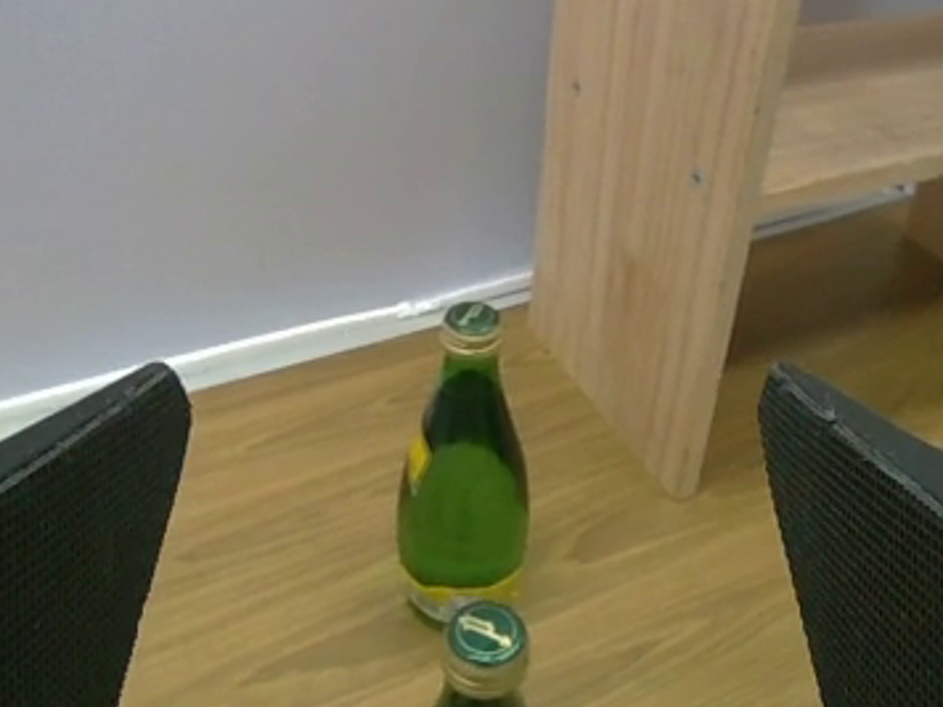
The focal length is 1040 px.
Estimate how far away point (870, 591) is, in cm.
10.5
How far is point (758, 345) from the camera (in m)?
0.782
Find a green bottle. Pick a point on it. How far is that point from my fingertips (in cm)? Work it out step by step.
Where the fingertips would meet: at (465, 390), depth ≈ 14.9 cm
Green bottle: at (464, 472), depth ≈ 50.0 cm
Forward = object depth - fingertip depth = 50.0 - 14.9 = 35.1 cm
Right of the fingertips ≈ -1.5 cm
Down from the fingertips ≈ 8.4 cm
Total distance = √(forward² + right² + down²) = √(35.1² + (-1.5)² + 8.4²) = 36.1 cm
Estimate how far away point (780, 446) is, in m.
0.140
